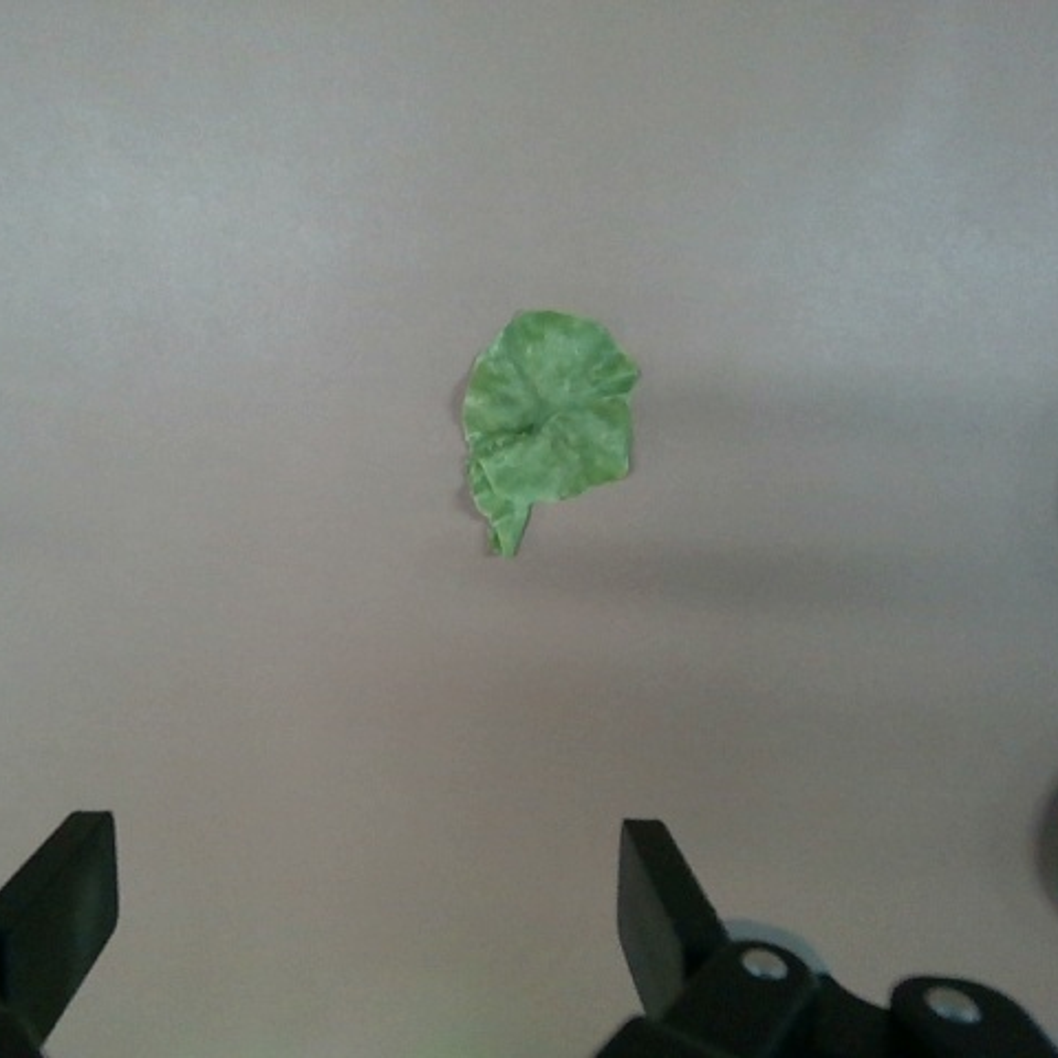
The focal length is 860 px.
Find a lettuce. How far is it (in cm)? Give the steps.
Location: (547, 426)
Edges: (464, 429), (631, 441)
Span in the image = sqrt((631 - 464)**2 + (441 - 429)**2) = 167 px
True span ~ 10.0 cm
Distance = focal length * true span / span in the image = 860 * 10.0 / 167 = 51.5 cm
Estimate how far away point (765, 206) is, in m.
0.48
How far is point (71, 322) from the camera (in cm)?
50.4
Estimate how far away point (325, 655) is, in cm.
55.3
